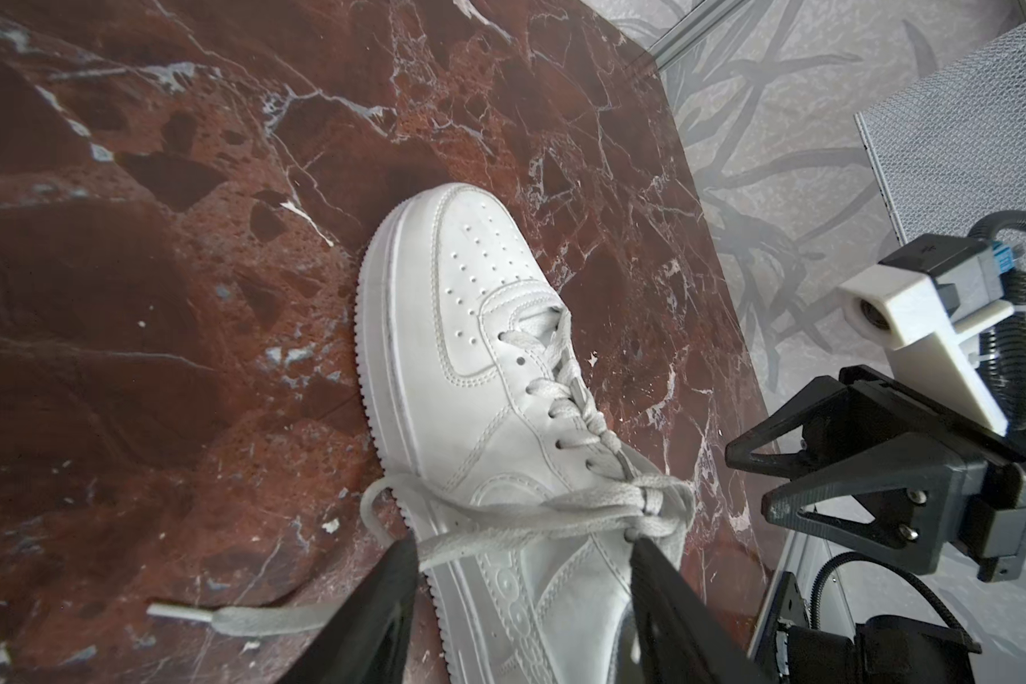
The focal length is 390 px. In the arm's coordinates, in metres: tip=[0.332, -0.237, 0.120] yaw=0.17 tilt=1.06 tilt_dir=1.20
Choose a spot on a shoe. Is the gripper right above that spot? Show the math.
Shoe: pixel (526, 498)
Spot straight below the gripper: (350, 539)
Error right in the image ≈ 0.038 m
Error up in the image ≈ 0.015 m
Image right, in the arm's axes = (cos(yaw), sin(yaw)) = (cos(0.17), sin(0.17)) = (0.986, 0.169)
Image up, in the arm's axes = (-sin(yaw), cos(yaw)) = (-0.169, 0.986)
Move = error right * image right + error up * image up = 0.038 * (0.986, 0.169) + 0.015 * (-0.169, 0.986) = (0.035, 0.021) m
Goal = tip + move = (0.332, -0.237) + (0.035, 0.021) = (0.367, -0.216) m
Length of the move = sqrt(0.035^2 + 0.021^2) = 0.041 m
Lined up (within 0.02 m)? 0.041 >= 0.02, so no
